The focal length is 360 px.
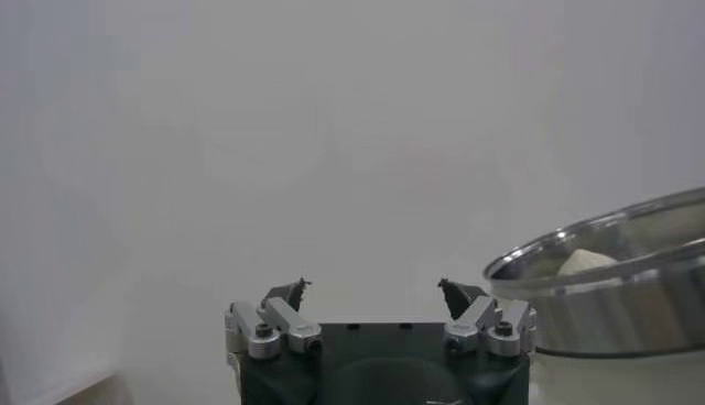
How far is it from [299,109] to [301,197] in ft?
0.55

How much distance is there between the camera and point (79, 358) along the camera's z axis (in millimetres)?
676

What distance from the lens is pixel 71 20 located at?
68.2 centimetres

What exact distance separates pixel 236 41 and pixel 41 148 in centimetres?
42.3

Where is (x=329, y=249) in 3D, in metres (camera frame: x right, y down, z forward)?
(-0.047, 0.086, 0.690)

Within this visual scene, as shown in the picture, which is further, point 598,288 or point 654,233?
point 654,233

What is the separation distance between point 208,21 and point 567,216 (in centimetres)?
78.6

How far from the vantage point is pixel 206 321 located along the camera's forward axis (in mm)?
681

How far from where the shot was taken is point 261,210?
2.255 ft

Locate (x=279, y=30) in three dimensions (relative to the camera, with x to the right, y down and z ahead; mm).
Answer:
(-144, -332, 690)

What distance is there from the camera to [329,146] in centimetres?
69.1

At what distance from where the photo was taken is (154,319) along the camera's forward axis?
26.75 inches

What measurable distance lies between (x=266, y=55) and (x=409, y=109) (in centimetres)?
29.2

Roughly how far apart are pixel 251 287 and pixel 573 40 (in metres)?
0.79

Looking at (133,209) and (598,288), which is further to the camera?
(133,209)

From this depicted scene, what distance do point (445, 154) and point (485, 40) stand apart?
238 mm

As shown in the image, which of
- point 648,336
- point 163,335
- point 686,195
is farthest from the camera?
point 163,335

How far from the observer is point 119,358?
67.7cm

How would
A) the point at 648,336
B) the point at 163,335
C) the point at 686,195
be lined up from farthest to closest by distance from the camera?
the point at 163,335 → the point at 686,195 → the point at 648,336

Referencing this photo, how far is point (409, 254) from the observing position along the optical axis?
693 millimetres

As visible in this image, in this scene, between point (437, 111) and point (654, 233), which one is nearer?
point (654, 233)

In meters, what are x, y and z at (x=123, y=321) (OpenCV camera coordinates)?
(-0.436, 0.223, 0.679)

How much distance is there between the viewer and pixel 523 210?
696 millimetres
